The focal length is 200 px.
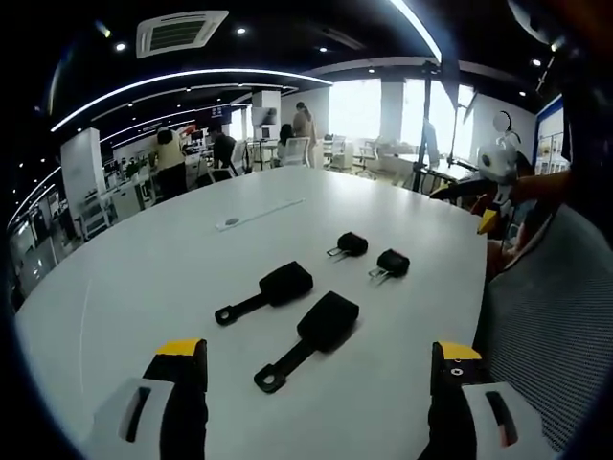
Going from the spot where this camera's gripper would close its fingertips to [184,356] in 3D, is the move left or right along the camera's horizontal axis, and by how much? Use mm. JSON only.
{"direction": "left", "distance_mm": 66}

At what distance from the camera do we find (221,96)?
4365 mm

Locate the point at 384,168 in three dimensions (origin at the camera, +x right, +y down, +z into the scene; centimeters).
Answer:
(132.2, -146.7, 352.8)

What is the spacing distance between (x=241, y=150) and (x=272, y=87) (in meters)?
3.573

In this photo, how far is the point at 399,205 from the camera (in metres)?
0.618

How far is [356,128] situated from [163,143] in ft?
12.504

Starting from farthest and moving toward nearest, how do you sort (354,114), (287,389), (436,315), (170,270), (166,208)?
(354,114) → (166,208) → (170,270) → (436,315) → (287,389)

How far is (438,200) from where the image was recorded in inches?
27.03

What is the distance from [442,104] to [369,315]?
3.958 metres

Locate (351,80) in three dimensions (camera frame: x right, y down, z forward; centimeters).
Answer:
(82.3, -379.2, 351.1)

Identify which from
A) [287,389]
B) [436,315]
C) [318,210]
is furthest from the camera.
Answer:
[318,210]

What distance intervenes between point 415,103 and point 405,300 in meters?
4.235

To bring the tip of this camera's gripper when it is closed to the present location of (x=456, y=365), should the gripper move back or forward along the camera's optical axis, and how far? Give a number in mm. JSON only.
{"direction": "back", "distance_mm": 52}

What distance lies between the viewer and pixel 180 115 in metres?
4.132

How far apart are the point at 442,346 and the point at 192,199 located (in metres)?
0.868

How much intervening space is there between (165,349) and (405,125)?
4.357 metres

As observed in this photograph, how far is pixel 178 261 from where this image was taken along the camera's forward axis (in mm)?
355

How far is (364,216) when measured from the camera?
0.538 metres

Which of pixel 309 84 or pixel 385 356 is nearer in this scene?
pixel 385 356

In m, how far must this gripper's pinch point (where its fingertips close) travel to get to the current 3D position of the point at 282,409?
0.122

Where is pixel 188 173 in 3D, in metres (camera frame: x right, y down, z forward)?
(-1.605, -0.896, 2.083)

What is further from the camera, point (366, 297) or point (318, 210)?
point (318, 210)

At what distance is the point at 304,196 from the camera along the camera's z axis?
2.168 ft

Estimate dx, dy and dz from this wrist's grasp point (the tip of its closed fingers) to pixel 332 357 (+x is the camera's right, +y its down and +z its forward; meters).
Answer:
(0.017, 0.073, 0.095)

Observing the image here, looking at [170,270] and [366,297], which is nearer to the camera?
[366,297]

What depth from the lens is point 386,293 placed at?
0.975 ft

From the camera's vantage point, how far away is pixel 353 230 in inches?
18.37
